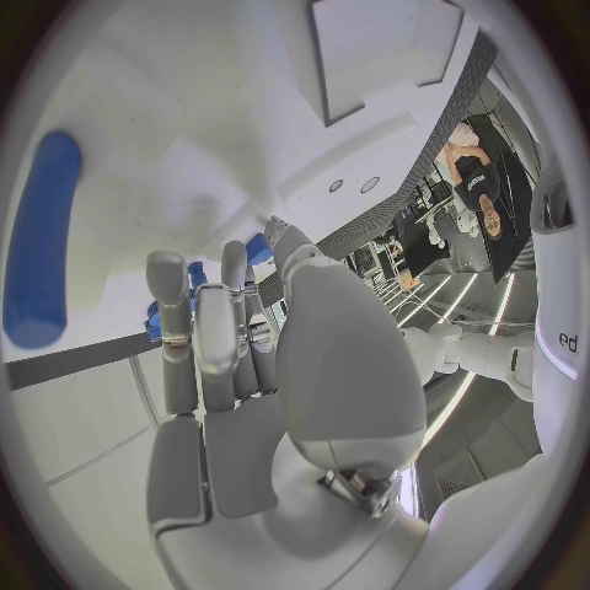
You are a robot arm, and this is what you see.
From the camera's viewpoint, the farther of the board located at 186,148 and pixel 354,143 is pixel 354,143.
The range from the camera to pixel 396,171 is fourteen centimetres.
The vector from pixel 298,156 to the board located at 186,148 has a length of six centimetres.
